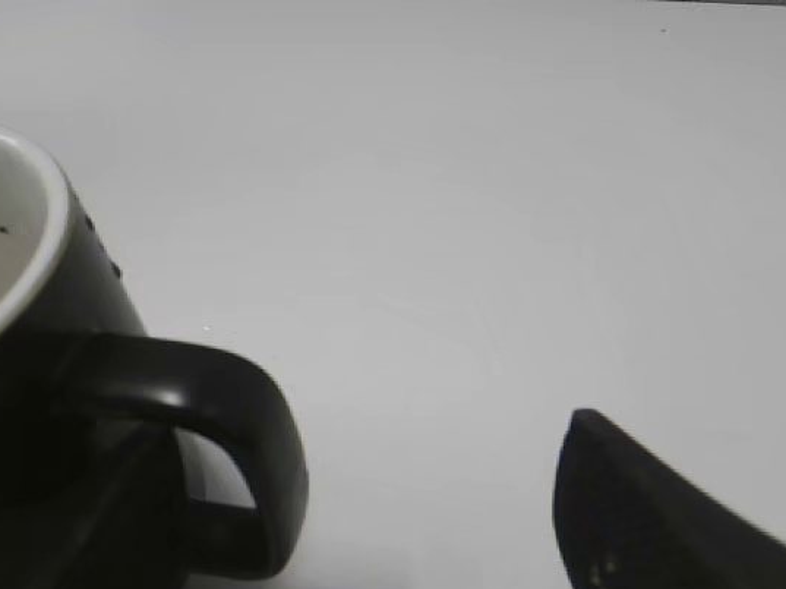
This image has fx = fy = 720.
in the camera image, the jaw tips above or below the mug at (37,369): Below.
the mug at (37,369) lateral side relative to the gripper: Left.
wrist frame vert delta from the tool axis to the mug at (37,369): Up by 3 centimetres.
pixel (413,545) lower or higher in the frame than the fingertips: Lower.
